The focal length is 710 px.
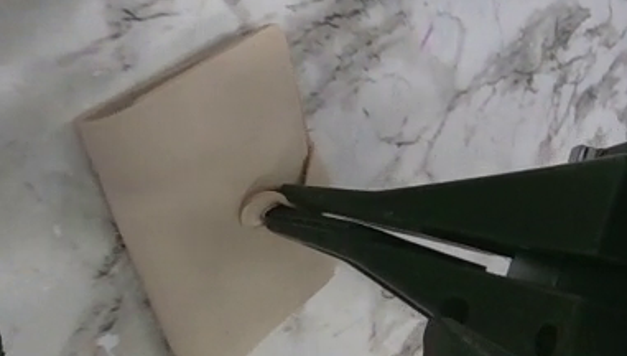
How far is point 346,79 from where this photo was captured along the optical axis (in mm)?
282

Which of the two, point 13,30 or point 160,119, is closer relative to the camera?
point 13,30

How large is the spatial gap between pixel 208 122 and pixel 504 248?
0.321 feet

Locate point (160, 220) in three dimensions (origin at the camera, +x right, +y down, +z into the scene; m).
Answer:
(-0.048, 0.013, 0.218)

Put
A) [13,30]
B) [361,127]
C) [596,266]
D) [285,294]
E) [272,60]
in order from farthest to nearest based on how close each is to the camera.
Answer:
[361,127] > [285,294] > [272,60] > [13,30] > [596,266]

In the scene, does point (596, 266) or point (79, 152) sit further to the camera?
point (79, 152)

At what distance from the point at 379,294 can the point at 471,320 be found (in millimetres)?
154

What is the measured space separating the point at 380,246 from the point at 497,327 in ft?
0.146

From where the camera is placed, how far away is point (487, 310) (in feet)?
0.557

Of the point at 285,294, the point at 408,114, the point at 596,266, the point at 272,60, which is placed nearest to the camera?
the point at 596,266

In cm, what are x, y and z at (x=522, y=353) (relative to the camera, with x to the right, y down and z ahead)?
(4.5, 3.8, 15.7)

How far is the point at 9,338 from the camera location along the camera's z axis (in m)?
0.196

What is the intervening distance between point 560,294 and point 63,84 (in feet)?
0.452

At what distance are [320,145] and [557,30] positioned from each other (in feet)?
0.602

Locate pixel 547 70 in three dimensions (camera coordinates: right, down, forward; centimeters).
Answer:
(12.2, -5.6, 39.7)

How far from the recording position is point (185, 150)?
0.218 meters

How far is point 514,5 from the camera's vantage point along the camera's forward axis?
359 millimetres

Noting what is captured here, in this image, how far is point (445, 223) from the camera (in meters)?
0.189

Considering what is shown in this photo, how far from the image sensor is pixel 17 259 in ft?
0.636

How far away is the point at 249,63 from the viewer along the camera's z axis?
0.769 feet

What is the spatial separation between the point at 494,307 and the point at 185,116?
10.6 cm

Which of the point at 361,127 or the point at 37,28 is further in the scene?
the point at 361,127

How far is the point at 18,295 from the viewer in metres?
0.196
